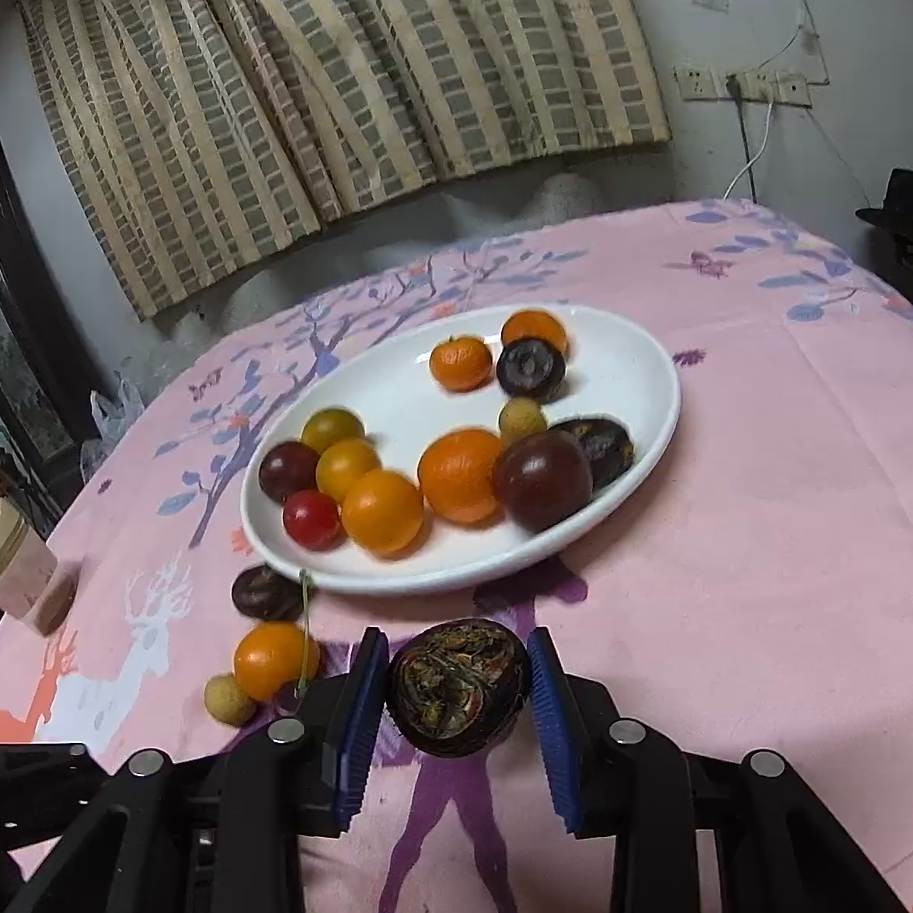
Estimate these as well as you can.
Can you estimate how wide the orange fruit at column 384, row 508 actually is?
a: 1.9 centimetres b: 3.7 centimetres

b

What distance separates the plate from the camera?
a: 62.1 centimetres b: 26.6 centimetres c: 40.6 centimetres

b

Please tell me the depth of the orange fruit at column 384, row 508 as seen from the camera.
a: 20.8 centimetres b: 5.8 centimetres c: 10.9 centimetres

a

